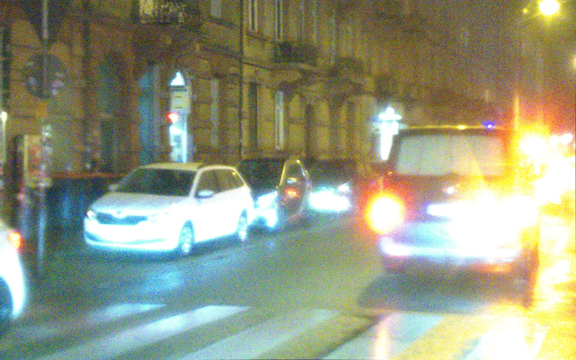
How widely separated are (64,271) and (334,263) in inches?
150

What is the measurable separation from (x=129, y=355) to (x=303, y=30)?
29.2m

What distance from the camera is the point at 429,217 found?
12.2 meters

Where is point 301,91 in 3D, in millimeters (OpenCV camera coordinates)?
(549, -2914, 35777)

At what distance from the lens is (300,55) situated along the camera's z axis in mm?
35483

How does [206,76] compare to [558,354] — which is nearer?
[558,354]

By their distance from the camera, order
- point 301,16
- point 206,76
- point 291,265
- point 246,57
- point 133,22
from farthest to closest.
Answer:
point 301,16 > point 246,57 > point 206,76 > point 133,22 > point 291,265

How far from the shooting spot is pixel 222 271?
45.8ft

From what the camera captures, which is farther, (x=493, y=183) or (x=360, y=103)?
(x=360, y=103)

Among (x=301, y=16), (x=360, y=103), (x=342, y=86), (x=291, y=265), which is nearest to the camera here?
(x=291, y=265)

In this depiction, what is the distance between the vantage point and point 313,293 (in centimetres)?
1131

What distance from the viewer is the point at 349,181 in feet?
86.1

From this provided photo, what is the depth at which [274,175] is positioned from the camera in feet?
74.8

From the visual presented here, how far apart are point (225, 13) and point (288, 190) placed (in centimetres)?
971

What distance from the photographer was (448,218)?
12.2m

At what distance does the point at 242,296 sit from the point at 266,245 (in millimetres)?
7224

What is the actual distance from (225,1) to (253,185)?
12299 mm

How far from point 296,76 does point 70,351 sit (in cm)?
2666

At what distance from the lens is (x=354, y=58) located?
40084mm

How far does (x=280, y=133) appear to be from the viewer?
112 feet

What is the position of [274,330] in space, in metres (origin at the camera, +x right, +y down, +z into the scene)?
(-0.10, 1.30, 8.70)

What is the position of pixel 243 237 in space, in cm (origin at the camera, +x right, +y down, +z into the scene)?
(-79, 113, 1896)

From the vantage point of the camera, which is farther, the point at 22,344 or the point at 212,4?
the point at 212,4
